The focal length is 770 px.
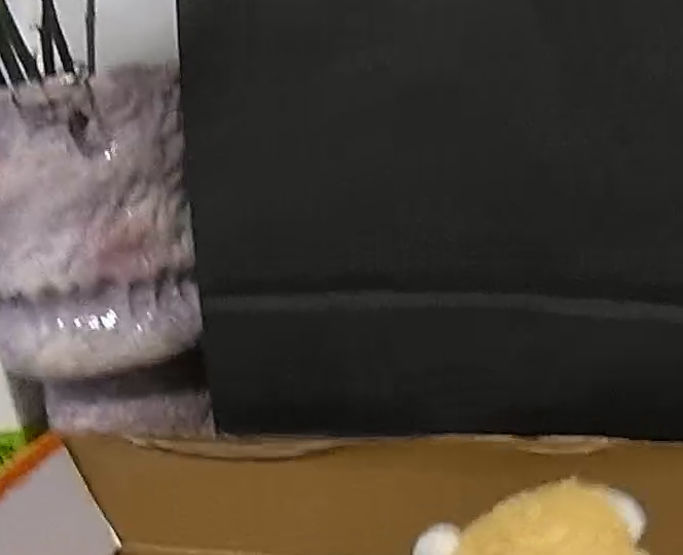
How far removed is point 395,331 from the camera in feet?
1.055

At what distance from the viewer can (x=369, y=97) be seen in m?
0.307

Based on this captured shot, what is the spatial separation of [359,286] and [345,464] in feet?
0.249

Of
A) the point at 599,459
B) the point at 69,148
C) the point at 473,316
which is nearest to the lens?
the point at 599,459

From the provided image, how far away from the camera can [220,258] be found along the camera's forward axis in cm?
33.8

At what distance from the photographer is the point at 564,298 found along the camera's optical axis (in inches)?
11.60

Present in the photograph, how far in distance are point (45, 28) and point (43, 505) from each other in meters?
0.222

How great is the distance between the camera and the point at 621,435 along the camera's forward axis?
294 mm

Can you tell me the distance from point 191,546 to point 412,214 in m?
0.192

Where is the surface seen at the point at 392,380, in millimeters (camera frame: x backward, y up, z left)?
(-326, -44, -22)

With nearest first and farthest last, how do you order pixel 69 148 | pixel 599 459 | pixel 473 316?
pixel 599 459 < pixel 473 316 < pixel 69 148

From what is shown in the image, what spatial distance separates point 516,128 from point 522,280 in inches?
2.38

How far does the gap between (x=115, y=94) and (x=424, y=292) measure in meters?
0.169

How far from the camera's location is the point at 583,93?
0.905ft

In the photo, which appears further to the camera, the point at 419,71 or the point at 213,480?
the point at 213,480

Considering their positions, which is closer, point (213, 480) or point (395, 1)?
point (395, 1)

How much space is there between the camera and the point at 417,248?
31.3 centimetres

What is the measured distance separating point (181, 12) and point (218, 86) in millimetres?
40

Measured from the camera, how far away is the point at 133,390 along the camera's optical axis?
0.378 meters

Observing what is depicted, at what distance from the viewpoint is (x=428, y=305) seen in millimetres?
315

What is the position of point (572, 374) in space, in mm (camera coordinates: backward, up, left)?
(-298, -37, -93)

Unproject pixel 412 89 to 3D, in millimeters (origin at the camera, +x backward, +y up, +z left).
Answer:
(-301, 76, -28)
